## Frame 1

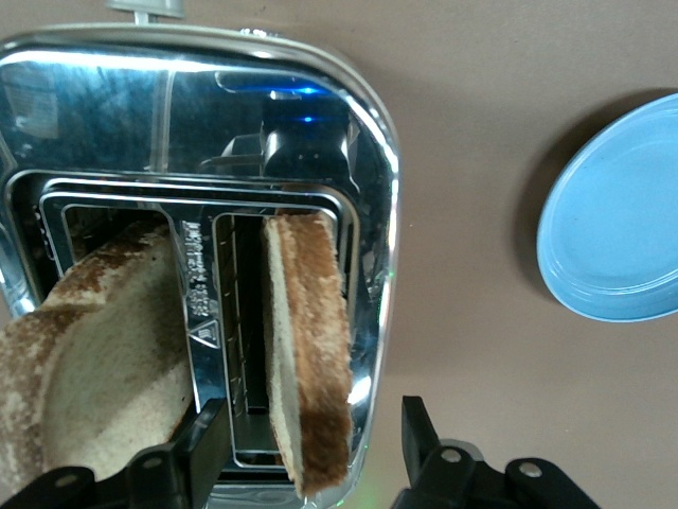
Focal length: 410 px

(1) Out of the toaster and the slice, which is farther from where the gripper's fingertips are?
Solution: toaster
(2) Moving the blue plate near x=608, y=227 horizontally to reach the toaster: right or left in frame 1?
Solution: left
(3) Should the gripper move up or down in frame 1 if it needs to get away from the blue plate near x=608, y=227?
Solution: down
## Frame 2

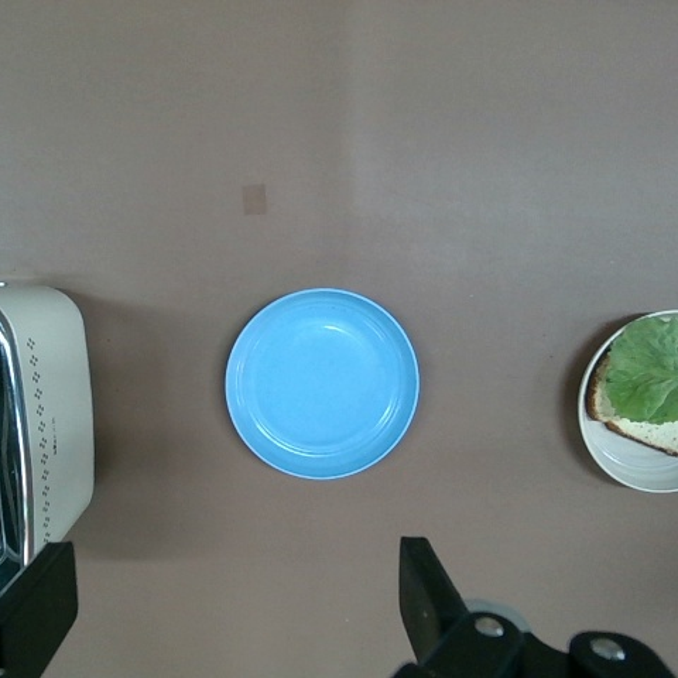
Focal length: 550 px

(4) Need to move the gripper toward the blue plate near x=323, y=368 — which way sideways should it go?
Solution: right
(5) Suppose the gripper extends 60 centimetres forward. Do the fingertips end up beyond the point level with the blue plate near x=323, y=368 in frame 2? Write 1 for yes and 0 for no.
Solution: 1
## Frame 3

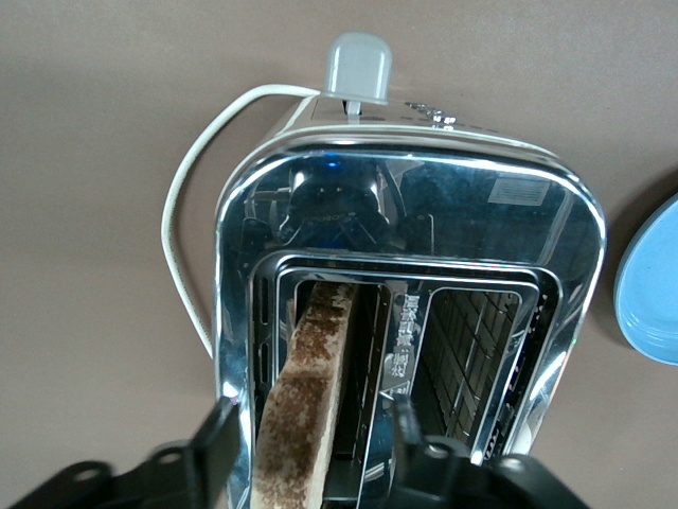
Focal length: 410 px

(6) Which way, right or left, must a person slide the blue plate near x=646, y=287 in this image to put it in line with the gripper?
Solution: left
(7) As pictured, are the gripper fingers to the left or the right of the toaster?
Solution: left
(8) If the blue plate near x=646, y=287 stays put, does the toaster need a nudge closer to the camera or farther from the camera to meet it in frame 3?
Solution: farther
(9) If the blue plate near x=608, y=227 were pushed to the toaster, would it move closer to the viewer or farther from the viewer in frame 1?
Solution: closer
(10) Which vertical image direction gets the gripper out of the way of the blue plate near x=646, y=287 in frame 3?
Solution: down
